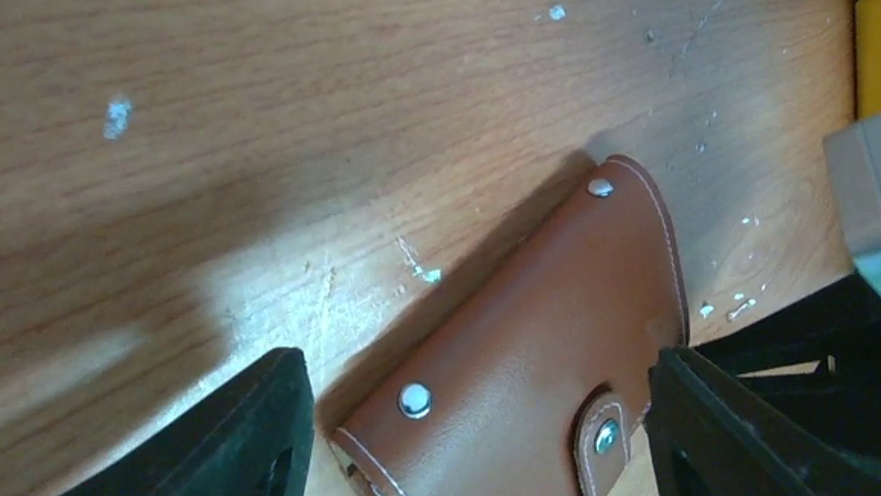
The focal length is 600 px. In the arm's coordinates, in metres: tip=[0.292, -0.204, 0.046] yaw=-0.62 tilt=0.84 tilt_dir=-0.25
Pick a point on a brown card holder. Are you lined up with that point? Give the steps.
Brown card holder: at (503, 425)
Spot straight below the gripper: (351, 322)
Error right in the image: about 0.028 m
Error up in the image: about -0.029 m
Image right, in the arm's axes = (cos(yaw), sin(yaw)) = (cos(-0.62), sin(-0.62)) = (0.814, -0.581)
Image up, in the arm's axes = (-sin(yaw), cos(yaw)) = (0.581, 0.814)
Move = error right * image right + error up * image up = 0.028 * (0.814, -0.581) + (-0.029) * (0.581, 0.814) = (0.006, -0.040) m
New position = tip + move = (0.292, -0.204) + (0.006, -0.040) = (0.298, -0.244) m
Distance to move = sqrt(0.006^2 + (-0.040)^2) = 0.040 m
Lined up (within 0.02 m)? 0.040 >= 0.02, so no
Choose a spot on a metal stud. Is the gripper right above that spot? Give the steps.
Metal stud: at (602, 188)
Spot straight below the gripper: (351, 322)
Error right in the image: about 0.072 m
Error up in the image: about 0.018 m
Image right, in the arm's axes = (cos(yaw), sin(yaw)) = (cos(-0.62), sin(-0.62)) = (0.814, -0.581)
Image up, in the arm's axes = (-sin(yaw), cos(yaw)) = (0.581, 0.814)
Move = error right * image right + error up * image up = 0.072 * (0.814, -0.581) + 0.018 * (0.581, 0.814) = (0.069, -0.027) m
New position = tip + move = (0.292, -0.204) + (0.069, -0.027) = (0.361, -0.231) m
Distance to move = sqrt(0.069^2 + (-0.027)^2) = 0.074 m
Lined up (within 0.02 m)? 0.074 >= 0.02, so no
